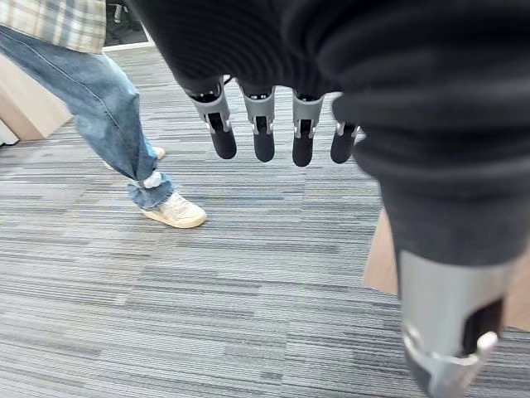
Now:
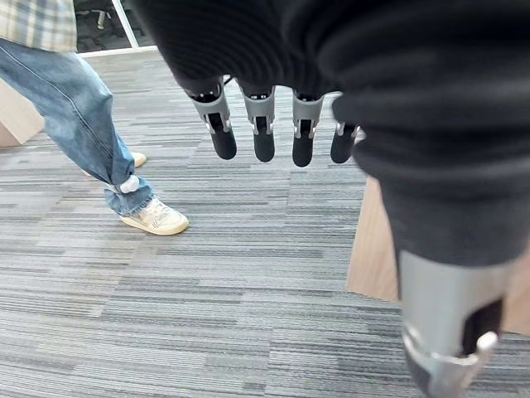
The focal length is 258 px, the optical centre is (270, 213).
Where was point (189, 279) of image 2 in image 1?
[208, 271]
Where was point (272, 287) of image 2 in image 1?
[288, 281]
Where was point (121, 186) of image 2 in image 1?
[144, 182]
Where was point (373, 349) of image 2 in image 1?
[388, 344]
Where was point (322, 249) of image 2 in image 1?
[337, 245]
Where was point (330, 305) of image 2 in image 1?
[346, 300]
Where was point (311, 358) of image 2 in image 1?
[327, 351]
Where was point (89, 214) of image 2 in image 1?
[111, 206]
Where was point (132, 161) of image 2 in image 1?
[155, 158]
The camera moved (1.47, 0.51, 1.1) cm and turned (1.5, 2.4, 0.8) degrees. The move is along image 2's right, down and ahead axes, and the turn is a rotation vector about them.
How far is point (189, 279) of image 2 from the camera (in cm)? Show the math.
Match in image 1: (208, 271)
Lens distortion: small
Corrected for the turn = (208, 271) rotated by (-1.5, -2.4, -0.8) degrees = (197, 280)
Disparity in x = 197 - 189 = 8 px, too small to triangulate
Estimated depth ≈ 65.0 cm
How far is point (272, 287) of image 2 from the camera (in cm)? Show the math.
Match in image 1: (288, 281)
Lens distortion: small
Corrected for the turn = (288, 281) rotated by (-1.5, -2.4, -0.8) degrees = (278, 288)
Disparity in x = 278 - 272 = 6 px, too small to triangulate
Estimated depth ≈ 60.2 cm
